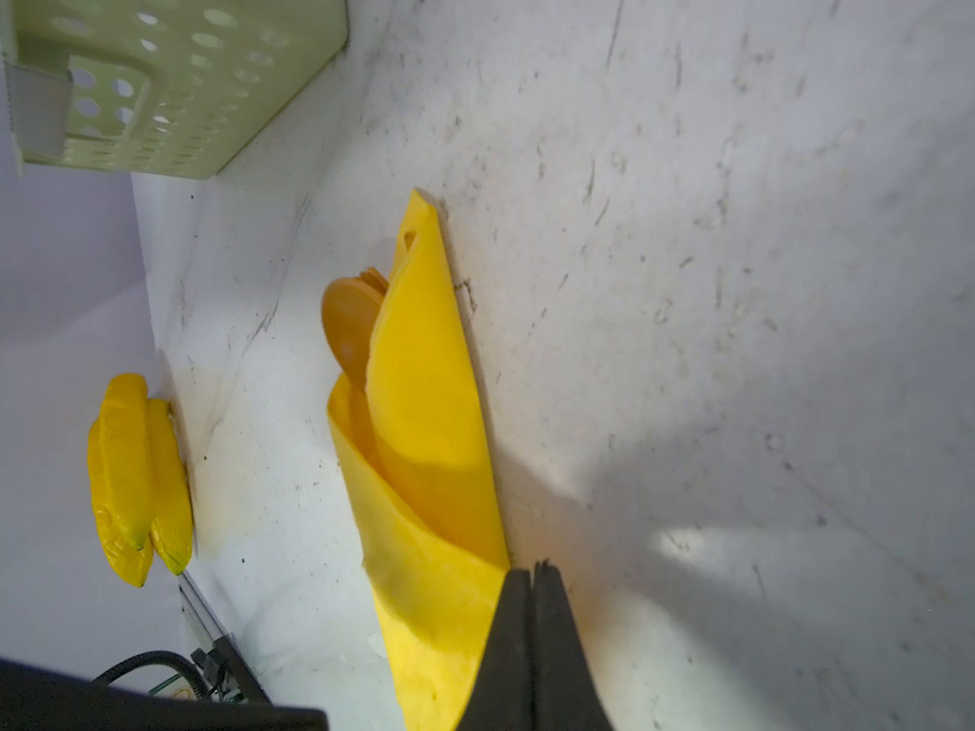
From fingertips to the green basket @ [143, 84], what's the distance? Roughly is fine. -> 22 cm.
